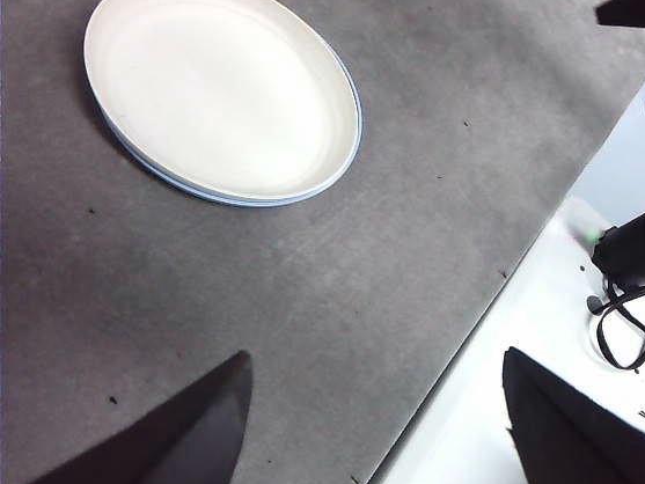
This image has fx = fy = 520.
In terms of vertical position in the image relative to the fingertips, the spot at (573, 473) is further down.
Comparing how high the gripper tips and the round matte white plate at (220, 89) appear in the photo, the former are lower.
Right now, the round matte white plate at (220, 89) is 35 cm from the gripper tips.
